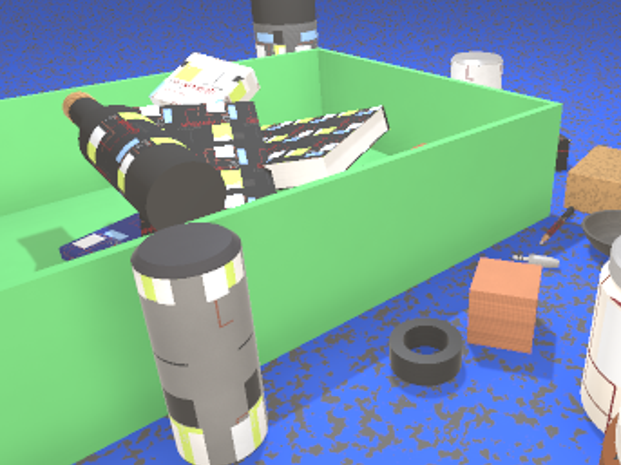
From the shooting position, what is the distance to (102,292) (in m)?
0.34

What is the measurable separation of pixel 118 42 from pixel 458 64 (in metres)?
1.18

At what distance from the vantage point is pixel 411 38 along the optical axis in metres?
1.54

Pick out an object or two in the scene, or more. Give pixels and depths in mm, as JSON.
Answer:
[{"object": "cube", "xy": [504, 304], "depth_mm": 396}, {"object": "can", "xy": [203, 341], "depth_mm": 305}]

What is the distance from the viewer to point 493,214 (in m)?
0.53

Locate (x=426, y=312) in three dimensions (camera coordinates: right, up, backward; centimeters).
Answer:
(9.3, -6.3, -46.2)

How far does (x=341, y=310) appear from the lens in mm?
454

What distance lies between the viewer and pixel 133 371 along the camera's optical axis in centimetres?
36.8

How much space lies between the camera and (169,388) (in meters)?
0.33

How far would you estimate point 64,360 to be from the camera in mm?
341

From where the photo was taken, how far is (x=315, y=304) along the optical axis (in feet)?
1.43

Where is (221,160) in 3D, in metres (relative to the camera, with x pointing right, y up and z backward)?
(-0.081, 0.068, -0.572)
